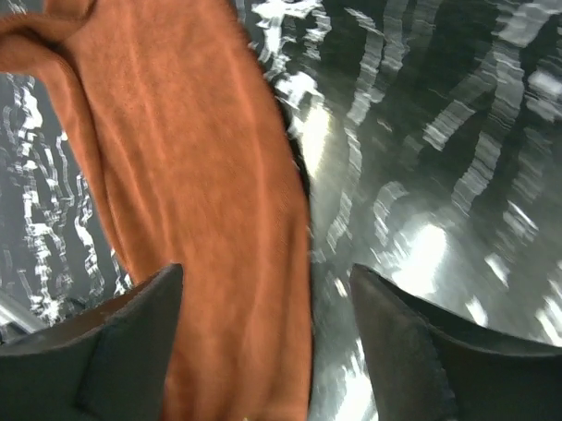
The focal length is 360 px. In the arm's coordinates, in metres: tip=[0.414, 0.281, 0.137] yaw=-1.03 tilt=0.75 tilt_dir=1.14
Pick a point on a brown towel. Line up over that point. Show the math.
Brown towel: at (164, 105)
Spot straight below the gripper: (347, 212)
Offset right in the picture ≈ -0.153 m
Offset up in the picture ≈ 0.075 m
Picture right, in the arm's axes = (cos(yaw), sin(yaw)) = (cos(-1.03), sin(-1.03)) = (0.515, -0.857)
Picture up, in the arm's axes = (-sin(yaw), cos(yaw)) = (0.857, 0.515)
Move = offset right · picture right + offset up · picture up = -0.153 · (0.515, -0.857) + 0.075 · (0.857, 0.515) = (-0.015, 0.170) m
New position = tip + move = (0.414, 0.281) + (-0.015, 0.170) = (0.399, 0.451) m
Distance to move = √((-0.015)² + 0.170²) = 0.171 m
Already lined up (within 0.02 m)? 0.171 ≥ 0.02, so no
